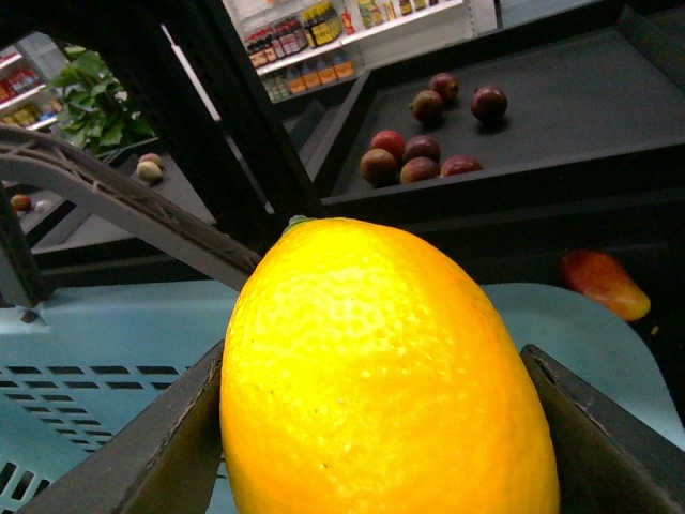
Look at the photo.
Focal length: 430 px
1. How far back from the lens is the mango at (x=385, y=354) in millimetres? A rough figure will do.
67
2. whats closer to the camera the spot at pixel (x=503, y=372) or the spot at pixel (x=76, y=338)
spot at pixel (x=503, y=372)
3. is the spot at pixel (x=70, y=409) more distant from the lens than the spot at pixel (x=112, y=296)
Yes
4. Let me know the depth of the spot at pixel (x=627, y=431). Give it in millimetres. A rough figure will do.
69
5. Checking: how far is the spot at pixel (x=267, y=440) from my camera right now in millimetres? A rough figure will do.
66
